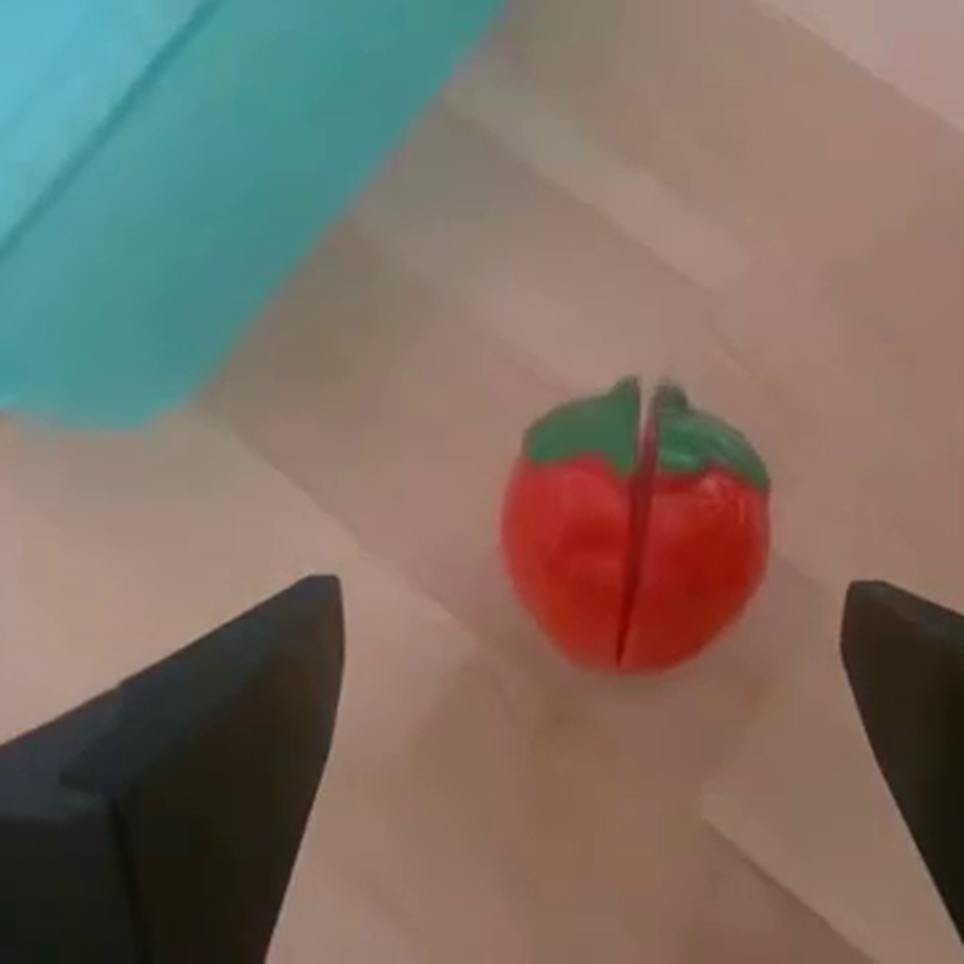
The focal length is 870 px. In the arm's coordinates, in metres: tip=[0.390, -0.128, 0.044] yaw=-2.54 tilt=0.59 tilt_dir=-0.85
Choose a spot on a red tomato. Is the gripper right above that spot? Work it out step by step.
Red tomato: at (633, 520)
Spot straight below the gripper: (607, 634)
Gap right in the image ≈ 0.004 m
Gap up in the image ≈ 0.017 m
Image right, in the arm's axes = (cos(yaw), sin(yaw)) = (cos(-2.54), sin(-2.54)) = (-0.824, -0.566)
Image up, in the arm's axes = (-sin(yaw), cos(yaw)) = (0.566, -0.824)
Move = gap right * image right + gap up * image up = 0.004 * (-0.824, -0.566) + 0.017 * (0.566, -0.824) = (0.006, -0.016) m
Target = tip + move = (0.390, -0.128) + (0.006, -0.016) = (0.396, -0.144) m
Distance to move = sqrt(0.006^2 + (-0.016)^2) = 0.017 m
Lined up (within 0.02 m)? 0.017 < 0.02, so yes
